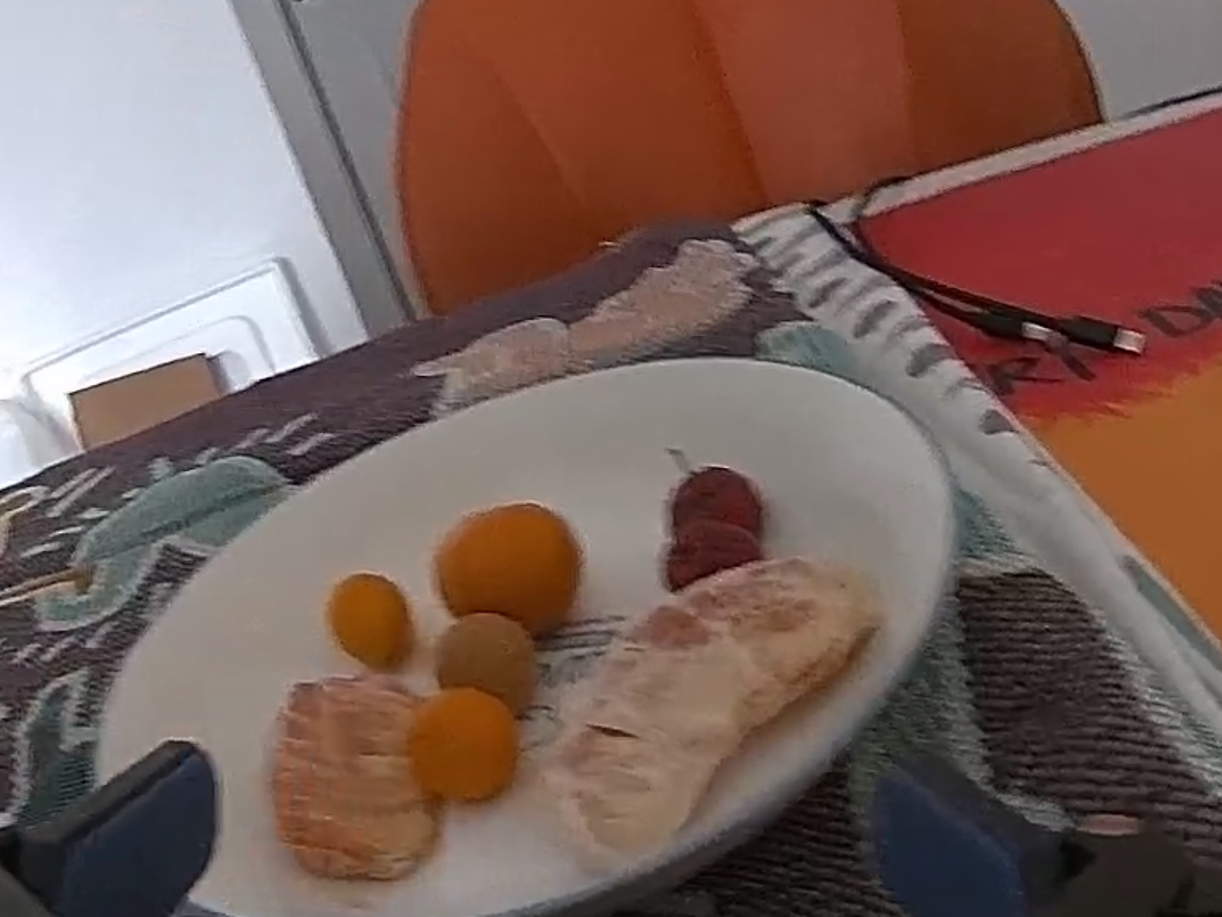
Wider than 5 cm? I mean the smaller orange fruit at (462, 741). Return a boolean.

false

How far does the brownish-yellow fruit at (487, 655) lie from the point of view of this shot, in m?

Estimated at 0.270 m.

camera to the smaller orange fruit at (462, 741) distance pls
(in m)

Maybe 0.253 m.

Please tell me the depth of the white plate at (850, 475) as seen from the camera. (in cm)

About 27.6 cm from the camera.

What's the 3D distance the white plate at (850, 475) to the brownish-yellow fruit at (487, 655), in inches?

3.7 in or so.

